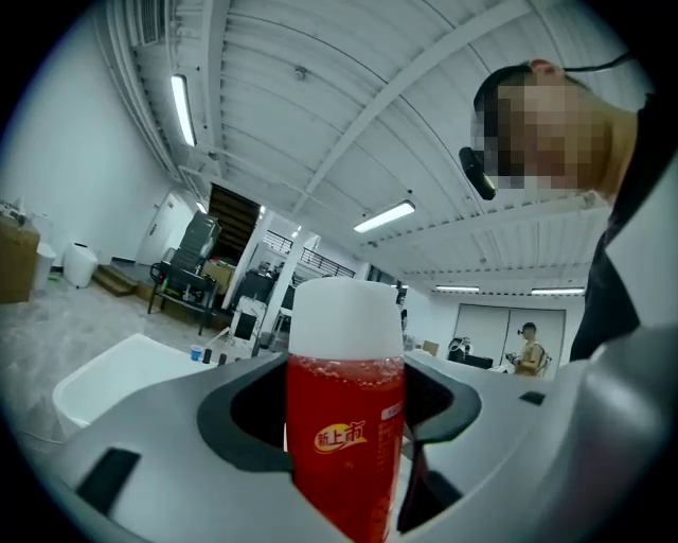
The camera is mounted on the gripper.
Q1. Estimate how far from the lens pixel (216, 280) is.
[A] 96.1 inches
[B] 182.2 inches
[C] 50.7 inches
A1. A

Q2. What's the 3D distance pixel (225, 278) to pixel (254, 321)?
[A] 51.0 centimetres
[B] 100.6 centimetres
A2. B

